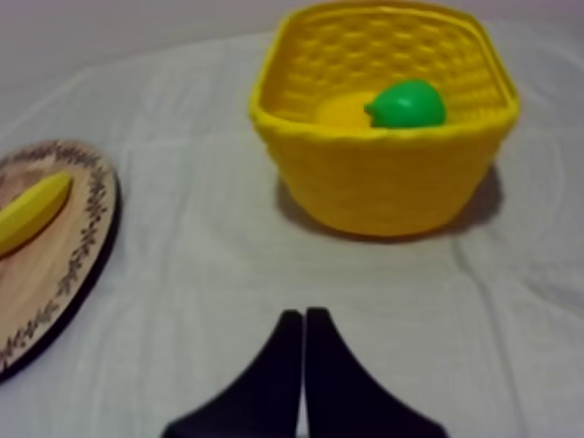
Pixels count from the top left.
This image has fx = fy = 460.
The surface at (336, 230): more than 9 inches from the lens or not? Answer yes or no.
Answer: yes
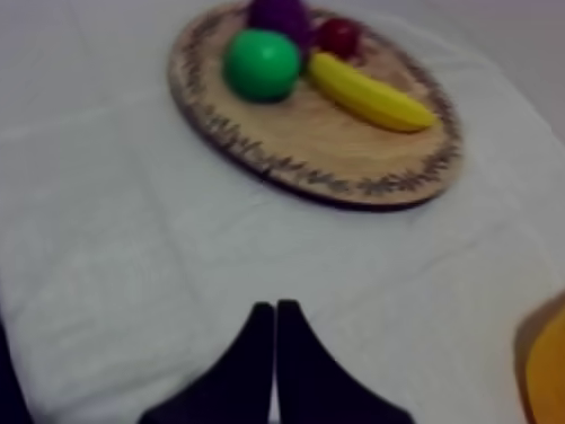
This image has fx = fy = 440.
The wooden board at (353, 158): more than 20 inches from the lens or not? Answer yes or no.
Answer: no
